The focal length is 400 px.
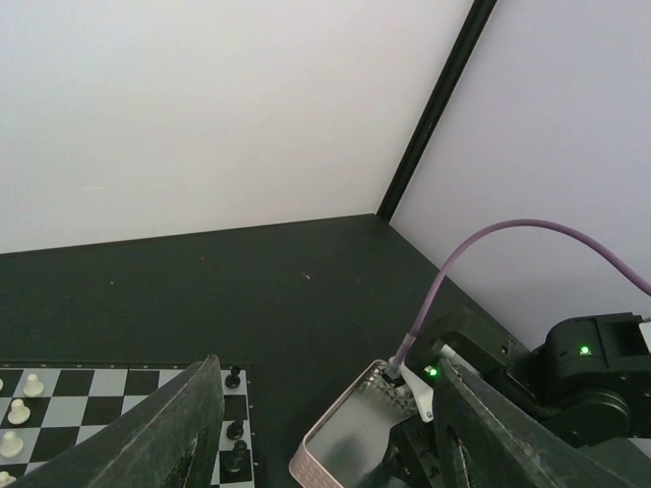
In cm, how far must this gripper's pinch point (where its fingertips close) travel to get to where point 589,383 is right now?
25.0

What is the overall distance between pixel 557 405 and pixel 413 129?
0.71 meters

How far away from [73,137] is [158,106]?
11.3 cm

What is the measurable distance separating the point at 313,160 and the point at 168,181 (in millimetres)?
273

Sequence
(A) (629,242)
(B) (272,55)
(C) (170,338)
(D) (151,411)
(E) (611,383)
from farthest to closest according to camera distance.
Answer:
(A) (629,242) → (B) (272,55) → (C) (170,338) → (E) (611,383) → (D) (151,411)

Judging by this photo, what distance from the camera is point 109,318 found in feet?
1.62

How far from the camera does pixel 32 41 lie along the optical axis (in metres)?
0.42

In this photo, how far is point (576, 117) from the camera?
0.66 metres

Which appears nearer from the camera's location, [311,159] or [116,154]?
[116,154]

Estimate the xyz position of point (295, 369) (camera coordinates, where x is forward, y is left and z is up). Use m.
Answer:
(0.523, 0.042, -0.162)

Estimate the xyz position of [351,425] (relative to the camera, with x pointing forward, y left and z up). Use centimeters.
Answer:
(47.9, -2.9, -21.6)

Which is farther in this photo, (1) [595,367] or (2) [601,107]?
(2) [601,107]

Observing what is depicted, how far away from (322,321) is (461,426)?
54.1 centimetres

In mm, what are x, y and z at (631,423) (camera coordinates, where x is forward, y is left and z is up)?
(261, -201, -117)

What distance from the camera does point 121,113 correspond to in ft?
1.70

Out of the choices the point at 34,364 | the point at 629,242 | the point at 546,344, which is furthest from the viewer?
the point at 629,242

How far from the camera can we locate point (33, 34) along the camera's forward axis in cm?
41.9

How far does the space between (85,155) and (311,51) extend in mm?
360

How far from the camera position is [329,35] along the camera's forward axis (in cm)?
61.8

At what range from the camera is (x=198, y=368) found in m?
0.08

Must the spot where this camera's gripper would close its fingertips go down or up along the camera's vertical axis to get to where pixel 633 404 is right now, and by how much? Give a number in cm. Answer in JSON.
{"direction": "down", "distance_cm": 6.9}

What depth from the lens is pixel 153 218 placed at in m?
0.64

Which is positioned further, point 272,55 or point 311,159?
point 311,159

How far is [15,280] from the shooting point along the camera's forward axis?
1.631 feet

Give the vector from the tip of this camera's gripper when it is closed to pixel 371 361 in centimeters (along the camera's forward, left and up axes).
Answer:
(48.1, -6.4, -13.3)

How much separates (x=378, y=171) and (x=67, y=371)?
0.69 metres

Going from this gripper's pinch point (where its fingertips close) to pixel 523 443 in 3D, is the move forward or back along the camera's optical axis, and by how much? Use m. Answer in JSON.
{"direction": "back", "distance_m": 0.039}
